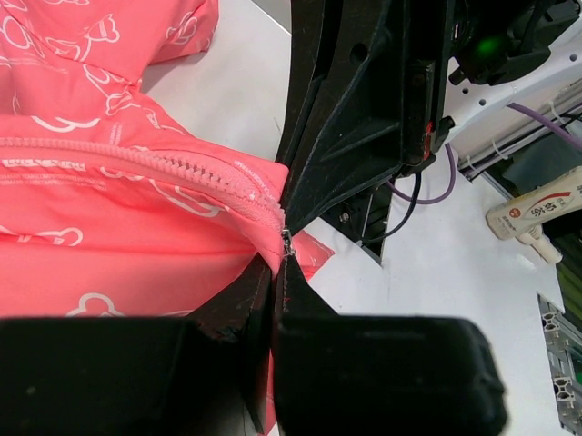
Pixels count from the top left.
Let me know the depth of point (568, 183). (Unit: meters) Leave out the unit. 0.584
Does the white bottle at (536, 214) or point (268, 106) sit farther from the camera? white bottle at (536, 214)
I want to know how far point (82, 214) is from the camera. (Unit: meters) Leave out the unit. 0.165
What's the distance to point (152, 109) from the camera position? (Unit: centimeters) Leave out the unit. 34.4
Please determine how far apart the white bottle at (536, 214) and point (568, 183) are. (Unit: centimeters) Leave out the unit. 7.2
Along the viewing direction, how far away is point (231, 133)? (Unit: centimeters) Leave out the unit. 42.7
